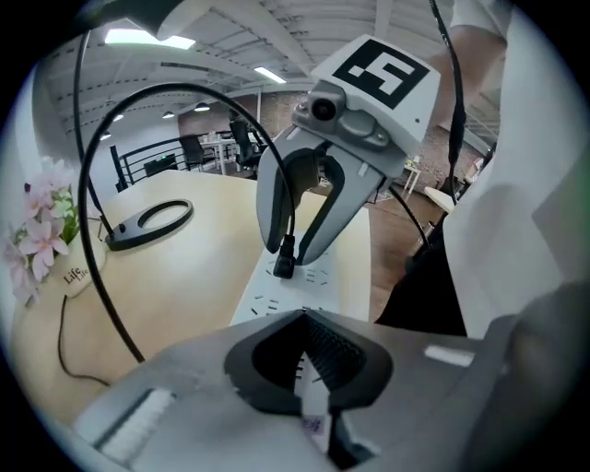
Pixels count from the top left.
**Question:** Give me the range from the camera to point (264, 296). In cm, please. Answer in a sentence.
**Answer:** The range from the camera to point (264, 296) is 11.9 cm.

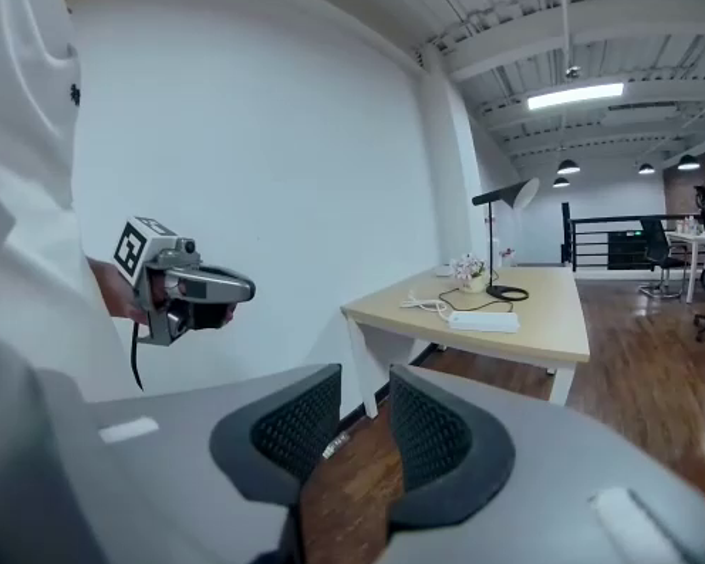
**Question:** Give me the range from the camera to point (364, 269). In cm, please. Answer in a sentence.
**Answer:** The range from the camera to point (364, 269) is 121.0 cm.

